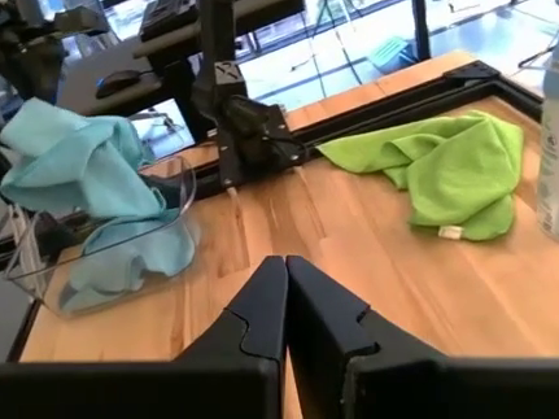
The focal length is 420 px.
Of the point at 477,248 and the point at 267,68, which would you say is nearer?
the point at 477,248

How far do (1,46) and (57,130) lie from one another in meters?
0.10

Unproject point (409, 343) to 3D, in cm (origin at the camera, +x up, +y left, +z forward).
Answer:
(-2.0, -1.9, 6.5)

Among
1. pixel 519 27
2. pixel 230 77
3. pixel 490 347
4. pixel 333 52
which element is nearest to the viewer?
pixel 490 347

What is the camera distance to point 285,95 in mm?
2955

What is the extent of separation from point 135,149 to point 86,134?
0.255 ft

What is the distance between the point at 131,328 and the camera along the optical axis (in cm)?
50.0

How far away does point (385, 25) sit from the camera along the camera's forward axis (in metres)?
3.32

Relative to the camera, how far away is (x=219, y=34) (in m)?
0.55

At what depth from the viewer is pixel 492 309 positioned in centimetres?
39.2

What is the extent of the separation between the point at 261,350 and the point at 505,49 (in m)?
3.06

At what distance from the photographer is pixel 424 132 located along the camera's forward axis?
56.7cm

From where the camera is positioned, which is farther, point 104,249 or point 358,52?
point 358,52

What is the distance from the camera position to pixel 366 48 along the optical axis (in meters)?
3.11

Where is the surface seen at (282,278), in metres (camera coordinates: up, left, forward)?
(-0.015, 0.000, 0.090)

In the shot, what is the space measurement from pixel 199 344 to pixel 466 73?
725mm

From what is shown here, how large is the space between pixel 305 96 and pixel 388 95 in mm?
2184

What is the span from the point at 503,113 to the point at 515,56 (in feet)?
7.57

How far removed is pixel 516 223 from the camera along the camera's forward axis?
1.491 ft

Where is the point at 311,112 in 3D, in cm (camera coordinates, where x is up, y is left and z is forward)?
(17.7, -5.7, 76.9)

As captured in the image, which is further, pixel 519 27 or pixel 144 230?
pixel 519 27

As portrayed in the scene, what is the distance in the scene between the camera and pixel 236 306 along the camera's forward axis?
0.248 feet

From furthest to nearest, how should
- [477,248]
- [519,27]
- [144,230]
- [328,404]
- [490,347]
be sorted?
1. [519,27]
2. [144,230]
3. [477,248]
4. [490,347]
5. [328,404]
